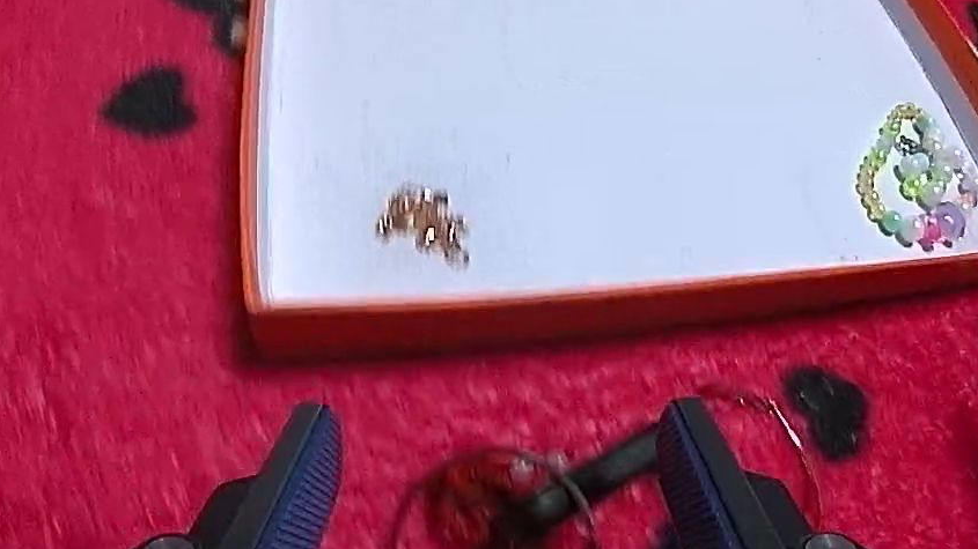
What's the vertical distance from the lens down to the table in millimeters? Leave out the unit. 168
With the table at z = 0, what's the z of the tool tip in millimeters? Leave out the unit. 41
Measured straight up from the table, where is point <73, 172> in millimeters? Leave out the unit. 0
